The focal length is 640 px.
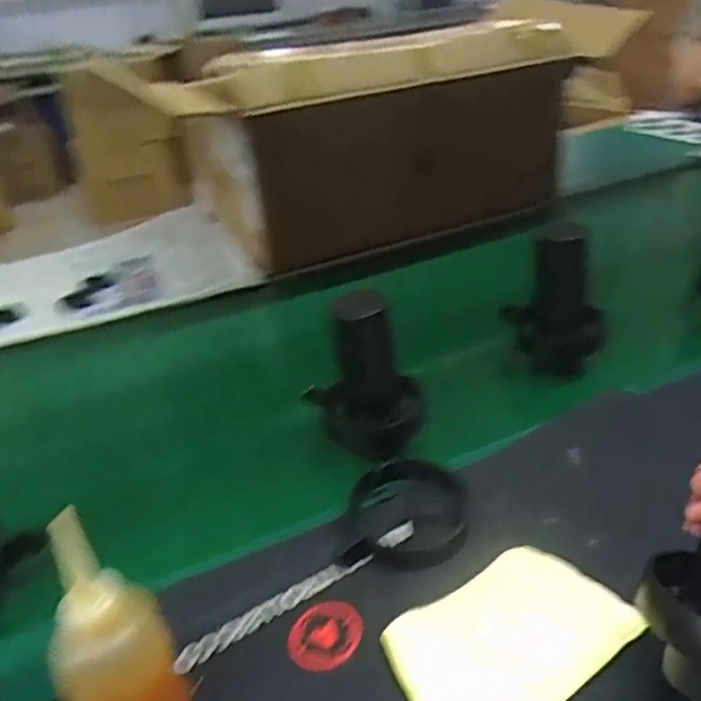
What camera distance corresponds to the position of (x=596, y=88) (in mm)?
2170

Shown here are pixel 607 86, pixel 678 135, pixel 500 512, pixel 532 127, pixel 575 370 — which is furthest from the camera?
pixel 607 86

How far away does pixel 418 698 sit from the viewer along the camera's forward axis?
400 mm

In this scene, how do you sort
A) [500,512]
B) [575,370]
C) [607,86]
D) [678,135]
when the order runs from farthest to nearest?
[607,86] → [678,135] → [575,370] → [500,512]

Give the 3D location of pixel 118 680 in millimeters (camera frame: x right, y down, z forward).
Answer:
(-133, 189, 368)

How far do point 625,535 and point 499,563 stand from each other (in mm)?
104

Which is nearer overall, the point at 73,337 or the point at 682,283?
the point at 73,337

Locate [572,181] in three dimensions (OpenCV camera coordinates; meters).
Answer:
(0.456, -0.346, 1.316)

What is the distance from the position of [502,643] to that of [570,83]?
177.7 centimetres

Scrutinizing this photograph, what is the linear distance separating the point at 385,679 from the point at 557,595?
0.466ft

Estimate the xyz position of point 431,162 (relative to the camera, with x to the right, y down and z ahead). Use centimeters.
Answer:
(13.1, -30.5, 104.2)

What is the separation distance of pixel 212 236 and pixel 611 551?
2.960 feet

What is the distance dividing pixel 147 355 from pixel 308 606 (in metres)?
0.561

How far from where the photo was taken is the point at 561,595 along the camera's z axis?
1.536ft

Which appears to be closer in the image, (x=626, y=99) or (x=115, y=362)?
(x=115, y=362)

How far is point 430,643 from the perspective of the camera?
0.428m

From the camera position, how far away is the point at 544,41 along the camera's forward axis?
1.007 meters

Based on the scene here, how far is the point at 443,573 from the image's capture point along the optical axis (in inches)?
19.44

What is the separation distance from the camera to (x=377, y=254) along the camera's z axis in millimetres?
1093

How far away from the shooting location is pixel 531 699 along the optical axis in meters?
0.401

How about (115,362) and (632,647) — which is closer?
(632,647)

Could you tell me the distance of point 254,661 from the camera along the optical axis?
1.446 feet

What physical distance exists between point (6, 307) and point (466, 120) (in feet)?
2.551
